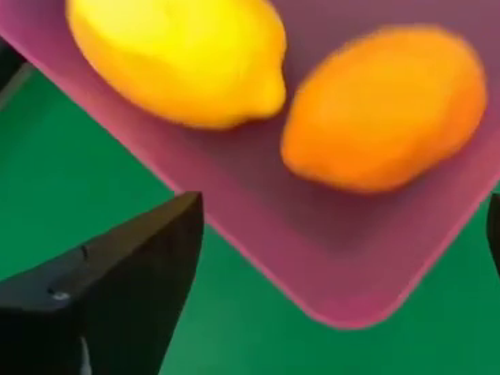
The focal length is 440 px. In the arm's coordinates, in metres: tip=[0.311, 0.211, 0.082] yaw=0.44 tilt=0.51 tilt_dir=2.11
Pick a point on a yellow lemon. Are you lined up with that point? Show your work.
Yellow lemon: at (176, 29)
Going straight down, the gripper lands at: (343, 208)
Offset right in the picture ~ -0.058 m
Offset up in the picture ~ 0.063 m
Picture right, in the arm's axes = (cos(yaw), sin(yaw)) = (cos(0.44), sin(0.44)) = (0.905, 0.426)
Picture up, in the arm's axes = (-sin(yaw), cos(yaw)) = (-0.426, 0.905)
Move = offset right * picture right + offset up * picture up = -0.058 * (0.905, 0.426) + 0.063 * (-0.426, 0.905) = (-0.079, 0.032) m
New position = tip + move = (0.311, 0.211) + (-0.079, 0.032) = (0.232, 0.243) m
Length of the move = sqrt((-0.079)**2 + 0.032**2) = 0.085 m
Lined up (within 0.02 m)? 0.085 >= 0.02, so no
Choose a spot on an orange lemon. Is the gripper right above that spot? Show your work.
Orange lemon: at (384, 108)
Going straight down, the gripper lands at: (343, 208)
Offset right in the picture ~ 0.014 m
Offset up in the picture ~ 0.034 m
Picture right, in the arm's axes = (cos(yaw), sin(yaw)) = (cos(0.44), sin(0.44)) = (0.905, 0.426)
Picture up, in the arm's axes = (-sin(yaw), cos(yaw)) = (-0.426, 0.905)
Move = offset right * picture right + offset up * picture up = 0.014 * (0.905, 0.426) + 0.034 * (-0.426, 0.905) = (-0.002, 0.037) m
New position = tip + move = (0.311, 0.211) + (-0.002, 0.037) = (0.309, 0.248) m
Length of the move = sqrt((-0.002)**2 + 0.037**2) = 0.037 m
Lined up (within 0.02 m)? 0.037 >= 0.02, so no
